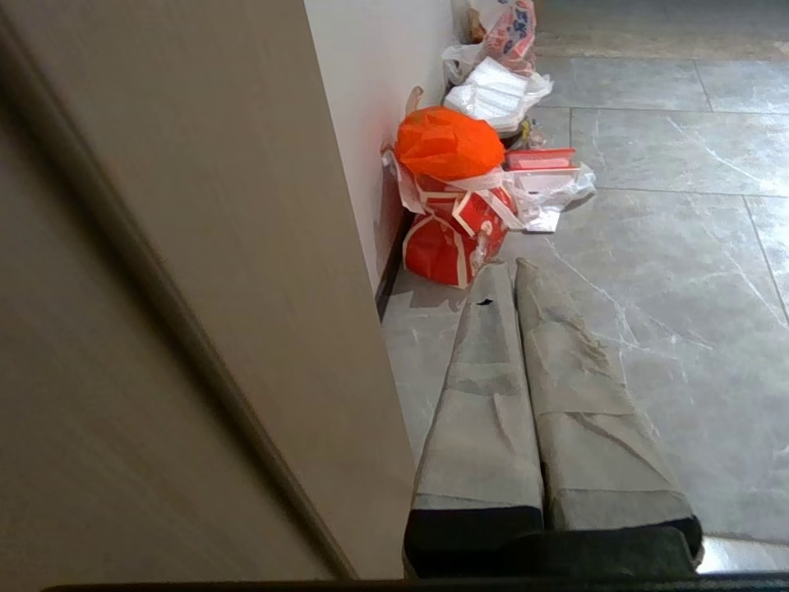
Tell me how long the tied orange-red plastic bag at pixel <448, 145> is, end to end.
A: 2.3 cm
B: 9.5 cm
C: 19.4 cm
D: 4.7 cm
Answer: C
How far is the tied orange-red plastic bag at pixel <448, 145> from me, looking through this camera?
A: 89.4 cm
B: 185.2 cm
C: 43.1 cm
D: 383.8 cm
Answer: A
